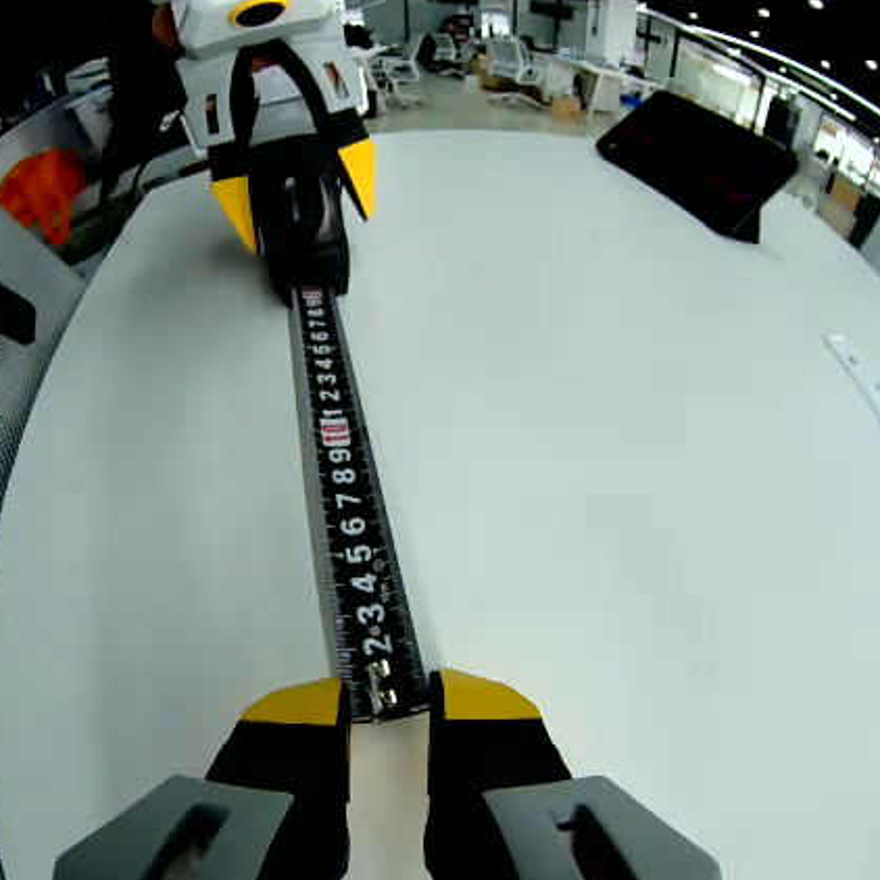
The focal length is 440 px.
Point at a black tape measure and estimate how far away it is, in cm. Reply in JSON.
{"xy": [359, 578], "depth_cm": 13.7}
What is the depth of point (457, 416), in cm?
18.4
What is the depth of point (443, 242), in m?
0.27
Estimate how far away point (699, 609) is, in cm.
13.0
